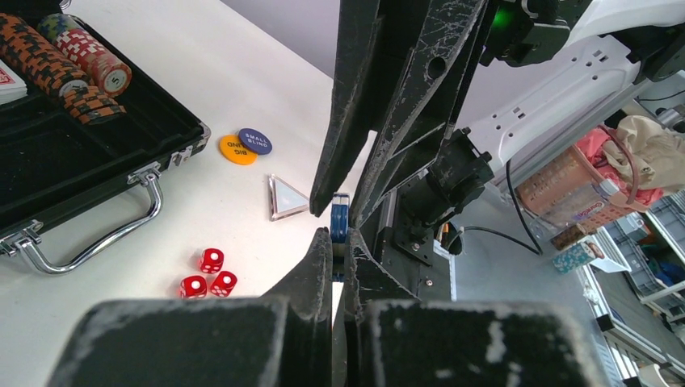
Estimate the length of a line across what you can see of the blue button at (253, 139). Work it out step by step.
Real size ~ 4.7 cm
Edges: (243, 129), (267, 153)
Apparent size = sqrt((267 - 243)**2 + (153 - 129)**2) = 34 px
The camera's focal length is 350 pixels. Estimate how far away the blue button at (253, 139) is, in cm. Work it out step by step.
Distance from the camera = focal length * real size / apparent size = 350 * 4.7 / 34 = 48.4 cm
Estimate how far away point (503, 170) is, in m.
0.83
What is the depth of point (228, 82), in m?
0.52
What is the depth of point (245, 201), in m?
0.40
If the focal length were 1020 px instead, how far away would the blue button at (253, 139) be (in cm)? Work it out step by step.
Distance from the camera = focal length * real size / apparent size = 1020 * 4.7 / 34 = 141.0 cm
